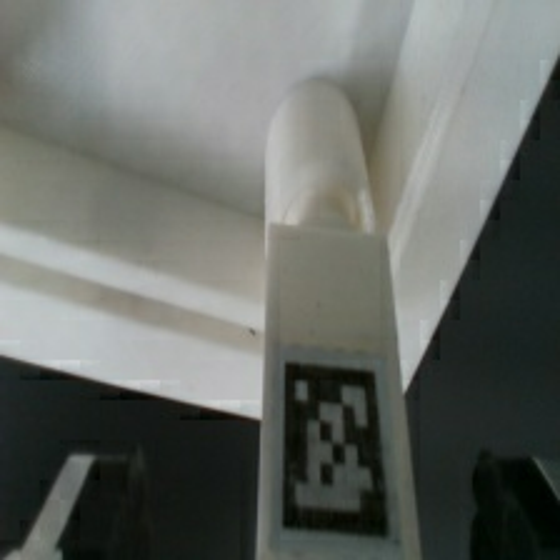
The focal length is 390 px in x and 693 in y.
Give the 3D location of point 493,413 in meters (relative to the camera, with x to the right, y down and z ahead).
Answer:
(0.106, 0.039, 0.201)

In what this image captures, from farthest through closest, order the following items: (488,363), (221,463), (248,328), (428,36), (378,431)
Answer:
(221,463) > (488,363) > (248,328) > (428,36) > (378,431)

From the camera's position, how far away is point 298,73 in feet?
0.406

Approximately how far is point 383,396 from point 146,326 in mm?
79

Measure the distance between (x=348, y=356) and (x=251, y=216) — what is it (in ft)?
0.213

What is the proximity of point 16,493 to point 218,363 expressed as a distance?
149 millimetres

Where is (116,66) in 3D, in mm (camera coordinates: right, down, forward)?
(-51, -36, 120)

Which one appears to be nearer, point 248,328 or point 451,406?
point 248,328

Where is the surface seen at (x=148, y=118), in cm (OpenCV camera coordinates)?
(-4.3, -2.8, 12.7)

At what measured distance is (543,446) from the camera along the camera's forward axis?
0.215m

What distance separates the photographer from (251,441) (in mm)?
203

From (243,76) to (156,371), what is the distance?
6.4cm

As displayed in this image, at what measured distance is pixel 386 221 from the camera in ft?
0.393

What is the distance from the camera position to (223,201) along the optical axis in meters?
0.140

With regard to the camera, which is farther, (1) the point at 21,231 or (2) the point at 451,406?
(2) the point at 451,406

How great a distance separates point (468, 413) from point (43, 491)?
223mm

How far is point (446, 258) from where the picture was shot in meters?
0.123

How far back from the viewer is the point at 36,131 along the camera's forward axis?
127mm

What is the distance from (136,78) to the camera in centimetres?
12.2

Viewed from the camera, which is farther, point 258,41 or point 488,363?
point 488,363

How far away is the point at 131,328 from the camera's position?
128mm

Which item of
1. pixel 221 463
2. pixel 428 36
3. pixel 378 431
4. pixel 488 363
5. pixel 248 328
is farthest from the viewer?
pixel 221 463

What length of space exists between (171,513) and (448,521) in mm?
166
